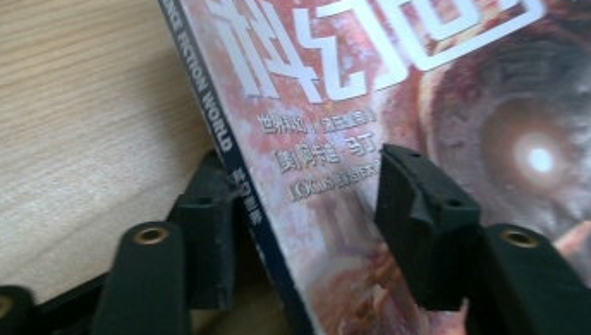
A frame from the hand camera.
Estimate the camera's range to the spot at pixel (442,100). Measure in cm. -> 14.5 centimeters
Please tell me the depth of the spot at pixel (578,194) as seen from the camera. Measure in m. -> 0.131 meters
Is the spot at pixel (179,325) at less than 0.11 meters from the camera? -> Yes
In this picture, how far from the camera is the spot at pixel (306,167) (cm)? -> 11.4 centimeters
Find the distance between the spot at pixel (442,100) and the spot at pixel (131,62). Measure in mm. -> 114 millimeters
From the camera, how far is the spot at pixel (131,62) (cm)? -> 11.9 centimeters
